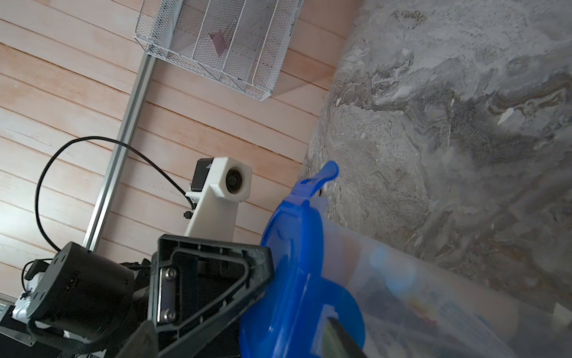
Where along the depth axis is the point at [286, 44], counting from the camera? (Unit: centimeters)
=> About 63cm from the camera.
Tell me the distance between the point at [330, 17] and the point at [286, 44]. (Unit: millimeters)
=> It comes to 192mm.
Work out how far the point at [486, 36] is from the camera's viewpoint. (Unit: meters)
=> Its depth is about 0.28m.
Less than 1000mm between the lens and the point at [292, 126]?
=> Yes.
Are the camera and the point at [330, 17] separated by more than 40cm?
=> Yes.
